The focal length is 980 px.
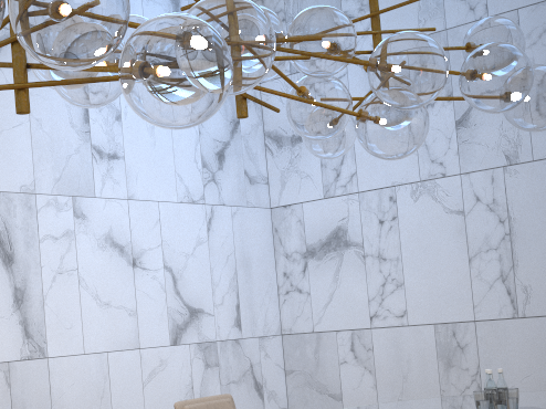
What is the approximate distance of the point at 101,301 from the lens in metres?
7.72

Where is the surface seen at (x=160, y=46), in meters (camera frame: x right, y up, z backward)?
(-0.26, 0.37, -2.32)

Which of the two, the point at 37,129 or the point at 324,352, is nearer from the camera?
the point at 37,129

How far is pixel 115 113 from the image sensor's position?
817 centimetres

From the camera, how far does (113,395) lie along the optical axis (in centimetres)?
767

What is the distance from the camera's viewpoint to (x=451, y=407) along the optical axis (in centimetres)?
545

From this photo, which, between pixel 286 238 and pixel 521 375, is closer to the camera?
pixel 521 375

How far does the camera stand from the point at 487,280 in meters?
8.39

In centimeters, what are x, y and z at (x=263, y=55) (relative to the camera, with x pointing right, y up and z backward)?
(-3, 41, -274)

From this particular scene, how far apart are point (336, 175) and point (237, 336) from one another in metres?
1.77

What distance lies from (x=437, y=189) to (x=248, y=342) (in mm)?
2206

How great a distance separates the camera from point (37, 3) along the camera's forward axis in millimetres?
2171

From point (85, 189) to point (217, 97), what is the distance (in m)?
5.55

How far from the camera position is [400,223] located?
890 cm

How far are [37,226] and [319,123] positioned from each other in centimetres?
377

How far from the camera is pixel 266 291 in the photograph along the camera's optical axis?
9.51 m

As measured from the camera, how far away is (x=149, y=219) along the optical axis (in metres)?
8.32

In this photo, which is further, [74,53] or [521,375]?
[521,375]

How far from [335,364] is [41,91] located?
12.3 feet

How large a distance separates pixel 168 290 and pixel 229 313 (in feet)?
2.74

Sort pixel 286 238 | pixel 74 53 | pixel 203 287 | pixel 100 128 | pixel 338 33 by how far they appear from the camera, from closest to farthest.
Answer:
pixel 74 53
pixel 338 33
pixel 100 128
pixel 203 287
pixel 286 238

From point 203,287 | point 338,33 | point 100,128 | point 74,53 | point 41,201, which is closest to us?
point 74,53

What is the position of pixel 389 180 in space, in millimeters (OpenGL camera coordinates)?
(1031, 205, -8986)
